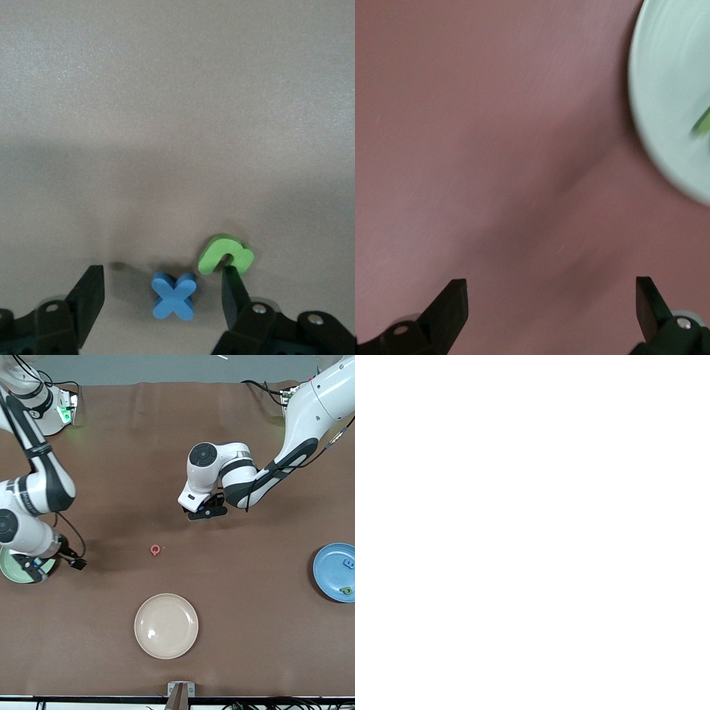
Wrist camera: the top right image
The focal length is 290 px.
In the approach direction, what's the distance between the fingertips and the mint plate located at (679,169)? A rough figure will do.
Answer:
Close to 5 centimetres.
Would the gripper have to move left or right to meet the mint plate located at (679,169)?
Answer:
Right for the mint plate located at (679,169).
